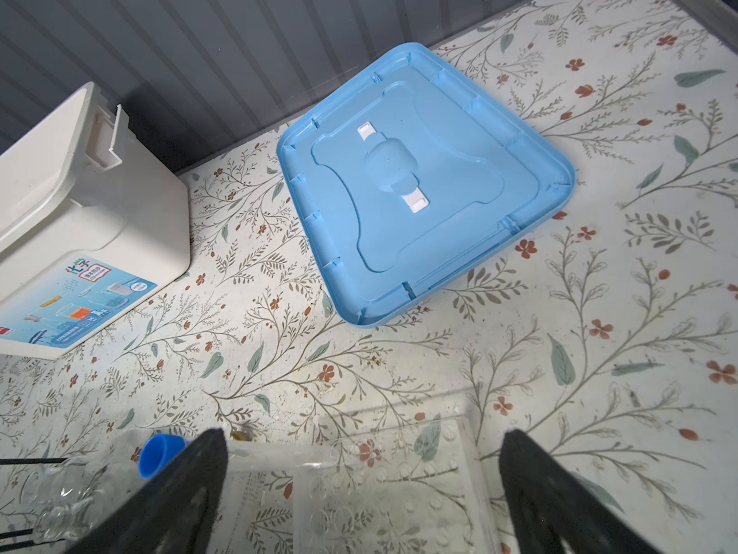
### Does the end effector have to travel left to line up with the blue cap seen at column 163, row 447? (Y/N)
Y

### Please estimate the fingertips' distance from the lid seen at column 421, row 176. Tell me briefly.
0.29 metres away.

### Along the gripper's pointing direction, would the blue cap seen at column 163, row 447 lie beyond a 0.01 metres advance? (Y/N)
Y

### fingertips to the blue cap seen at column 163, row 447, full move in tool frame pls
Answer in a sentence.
The gripper should go 0.08 metres to the left, 0.03 metres down and 0.02 metres forward.

